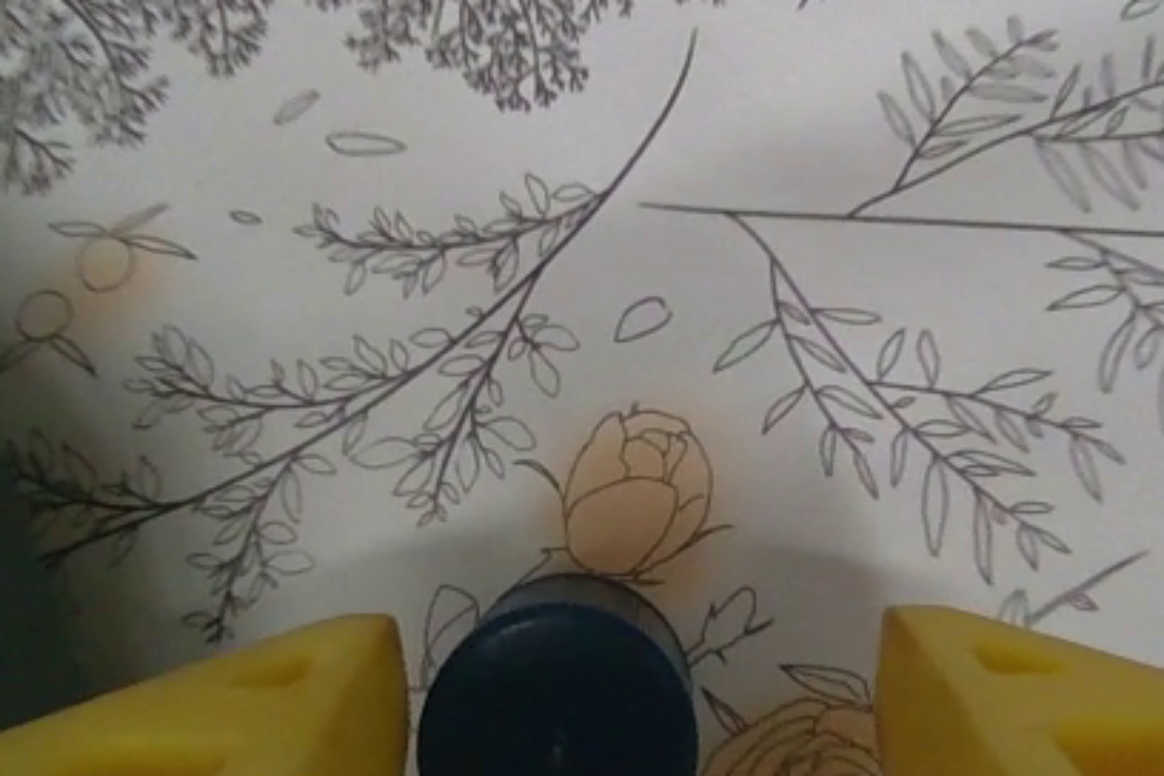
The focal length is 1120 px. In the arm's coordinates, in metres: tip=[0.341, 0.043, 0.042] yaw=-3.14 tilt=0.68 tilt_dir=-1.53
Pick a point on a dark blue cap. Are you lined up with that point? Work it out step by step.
Dark blue cap: pixel (557, 740)
Spot straight below the gripper: (645, 666)
Gap right in the picture ≈ -0.007 m
Gap up in the picture ≈ -0.006 m
Picture right, in the arm's axes = (cos(yaw), sin(yaw)) = (cos(-3.14), sin(-3.14)) = (-1.000, -0.002)
Picture up, in the arm's axes = (-sin(yaw), cos(yaw)) = (0.002, -1.000)
Move = gap right × picture right + gap up × picture up = -0.007 × (-1.000, -0.002) + (-0.006) × (0.002, -1.000) = (0.007, 0.006) m
New position = tip + move = (0.341, 0.043) + (0.007, 0.006) = (0.348, 0.049) m
Length of the move = √(0.007² + 0.006²) = 0.009 m
Lined up (within 0.02 m)? 0.009 < 0.02, so yes
